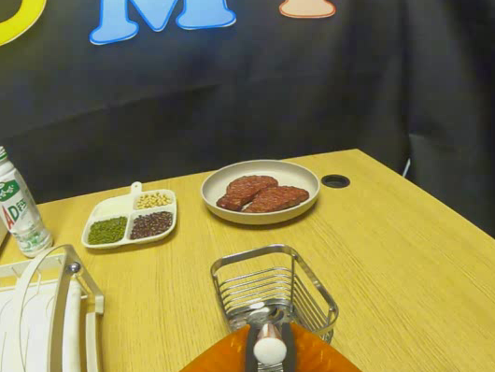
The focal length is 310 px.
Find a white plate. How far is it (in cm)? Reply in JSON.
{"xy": [281, 170], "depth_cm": 52.7}
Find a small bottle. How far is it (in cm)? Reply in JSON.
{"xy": [20, 203], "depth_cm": 31.2}
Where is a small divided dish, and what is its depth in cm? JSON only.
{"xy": [120, 207], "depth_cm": 45.9}
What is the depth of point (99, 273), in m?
0.34
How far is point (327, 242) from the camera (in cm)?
36.4
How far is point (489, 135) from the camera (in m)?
0.62
